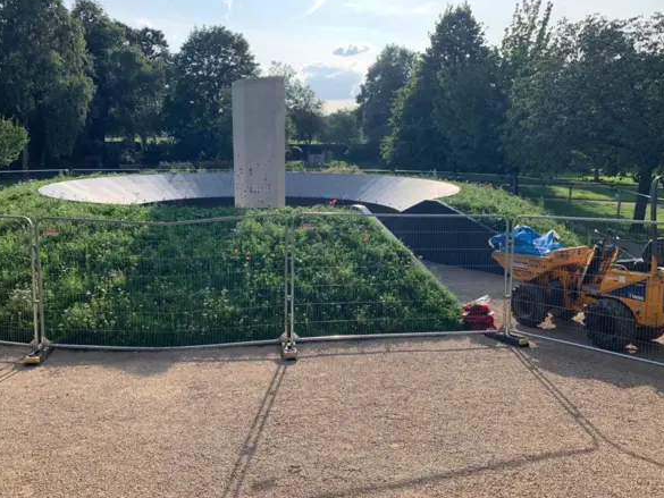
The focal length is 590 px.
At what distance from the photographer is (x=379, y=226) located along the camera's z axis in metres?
10.8

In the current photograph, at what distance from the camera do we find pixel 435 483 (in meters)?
4.23

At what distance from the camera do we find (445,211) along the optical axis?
1473cm

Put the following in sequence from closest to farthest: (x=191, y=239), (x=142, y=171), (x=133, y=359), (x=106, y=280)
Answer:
(x=133, y=359), (x=106, y=280), (x=191, y=239), (x=142, y=171)

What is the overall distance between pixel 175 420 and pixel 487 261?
29.1ft

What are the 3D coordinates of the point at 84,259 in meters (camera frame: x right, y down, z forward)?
(-3.66, 0.15, 8.72)

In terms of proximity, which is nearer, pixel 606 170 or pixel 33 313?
pixel 33 313

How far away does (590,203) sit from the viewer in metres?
26.6

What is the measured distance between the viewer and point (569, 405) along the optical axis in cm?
564

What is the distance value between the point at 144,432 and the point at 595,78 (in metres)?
19.6

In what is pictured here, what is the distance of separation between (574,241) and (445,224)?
275cm

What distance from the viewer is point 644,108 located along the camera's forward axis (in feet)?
63.1

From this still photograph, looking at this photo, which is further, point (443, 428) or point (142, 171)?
point (142, 171)

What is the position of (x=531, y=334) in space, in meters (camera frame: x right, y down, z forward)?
(2.64, 1.12, 7.90)

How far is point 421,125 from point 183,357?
35560 millimetres

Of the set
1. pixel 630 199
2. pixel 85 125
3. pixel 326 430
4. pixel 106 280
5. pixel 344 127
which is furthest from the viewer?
pixel 344 127

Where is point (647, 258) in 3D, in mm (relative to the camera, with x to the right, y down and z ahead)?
(3896, 112, 7398)

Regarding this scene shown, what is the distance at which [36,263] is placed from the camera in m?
7.45

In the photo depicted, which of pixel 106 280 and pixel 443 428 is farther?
pixel 106 280

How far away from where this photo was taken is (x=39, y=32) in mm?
36063

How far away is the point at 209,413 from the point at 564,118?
1878 cm

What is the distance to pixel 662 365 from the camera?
6.69m

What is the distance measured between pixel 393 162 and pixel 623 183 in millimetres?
14690
